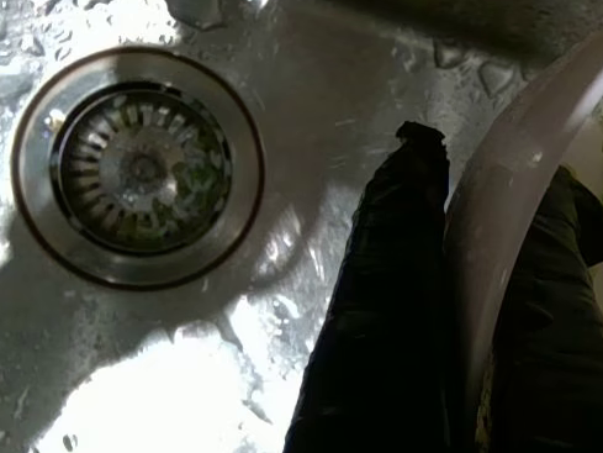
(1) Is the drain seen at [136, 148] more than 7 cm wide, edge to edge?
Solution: yes
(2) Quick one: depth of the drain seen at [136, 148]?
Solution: It's roughly 418 mm from the lens.
